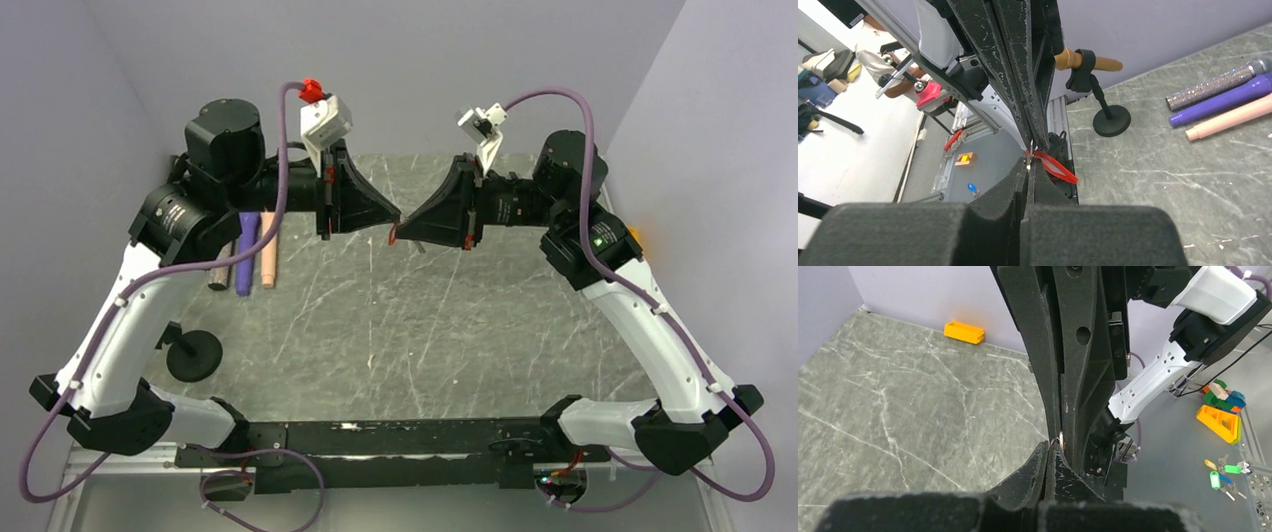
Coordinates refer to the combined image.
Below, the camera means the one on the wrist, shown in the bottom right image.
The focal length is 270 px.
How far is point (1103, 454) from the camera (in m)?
0.687
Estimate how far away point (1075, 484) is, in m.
0.088
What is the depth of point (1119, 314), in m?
0.171
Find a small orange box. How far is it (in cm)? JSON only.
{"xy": [965, 331], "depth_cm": 78.8}
